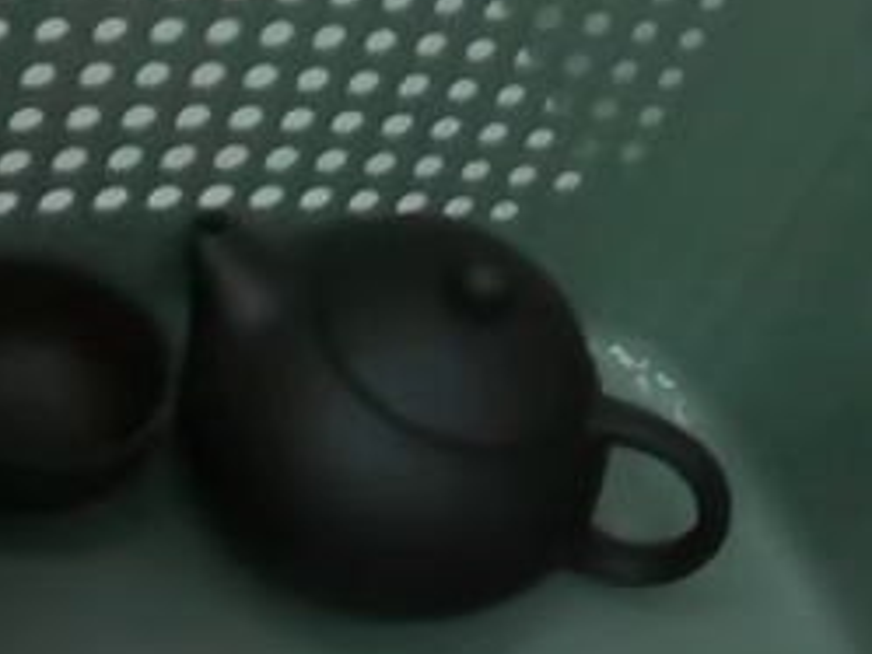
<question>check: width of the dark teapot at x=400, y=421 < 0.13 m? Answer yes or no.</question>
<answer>Yes</answer>
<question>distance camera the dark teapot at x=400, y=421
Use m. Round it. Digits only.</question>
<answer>0.37</answer>
